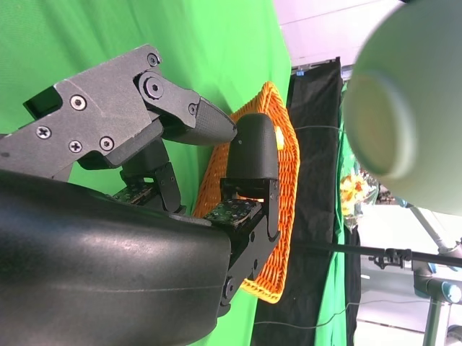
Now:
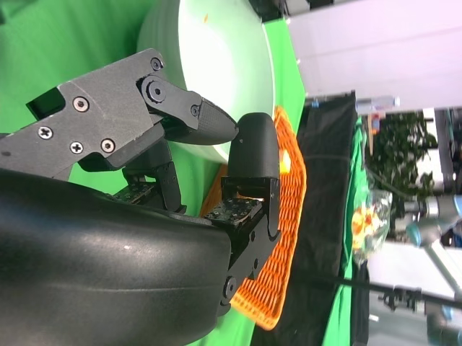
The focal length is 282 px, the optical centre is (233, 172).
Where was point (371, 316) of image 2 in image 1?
[363, 276]
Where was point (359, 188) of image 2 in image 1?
[348, 156]
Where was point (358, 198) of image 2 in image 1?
[347, 166]
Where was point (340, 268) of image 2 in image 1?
[333, 235]
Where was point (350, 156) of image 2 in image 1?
[338, 125]
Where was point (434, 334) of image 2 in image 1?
[420, 286]
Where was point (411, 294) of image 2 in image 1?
[401, 254]
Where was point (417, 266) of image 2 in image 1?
[403, 225]
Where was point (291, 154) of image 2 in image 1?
[284, 130]
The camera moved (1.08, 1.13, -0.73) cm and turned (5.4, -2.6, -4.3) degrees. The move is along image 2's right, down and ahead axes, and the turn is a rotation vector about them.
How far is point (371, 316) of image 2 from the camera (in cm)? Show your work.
Same point in image 1: (363, 276)
Lens distortion: small
With the camera's turn undone = (363, 276) rotated by (-5.4, 2.6, 4.3) degrees = (375, 321)
Shift in y = 321 - 316 = 5 px, too small to triangulate
Estimated depth ≈ 140.2 cm
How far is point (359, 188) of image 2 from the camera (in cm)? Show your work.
Same point in image 1: (348, 156)
Lens distortion: small
With the camera's turn undone = (348, 156) rotated by (-5.4, 2.6, 4.3) degrees = (363, 192)
Shift in x = 363 - 359 = 4 px, too small to triangulate
Estimated depth ≈ 106.1 cm
